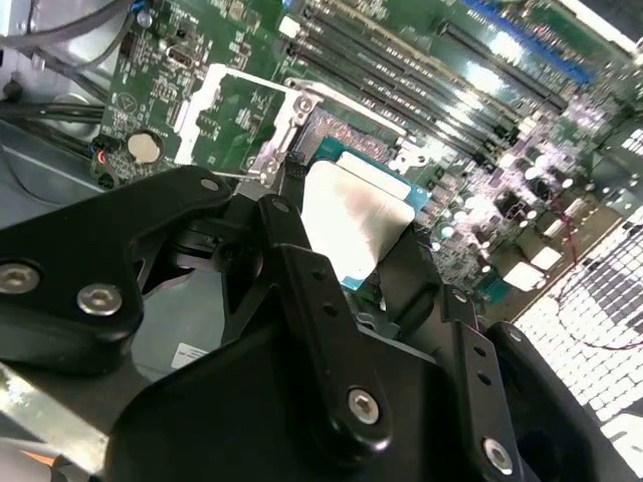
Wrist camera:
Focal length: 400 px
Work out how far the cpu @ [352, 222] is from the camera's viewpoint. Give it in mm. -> 147 mm
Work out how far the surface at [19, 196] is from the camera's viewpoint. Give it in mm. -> 228 mm
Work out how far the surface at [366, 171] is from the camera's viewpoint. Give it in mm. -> 138 mm
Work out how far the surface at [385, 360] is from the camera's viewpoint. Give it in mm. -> 82 mm
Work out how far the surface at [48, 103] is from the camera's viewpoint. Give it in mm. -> 253 mm
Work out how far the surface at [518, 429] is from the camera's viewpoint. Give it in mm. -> 91 mm
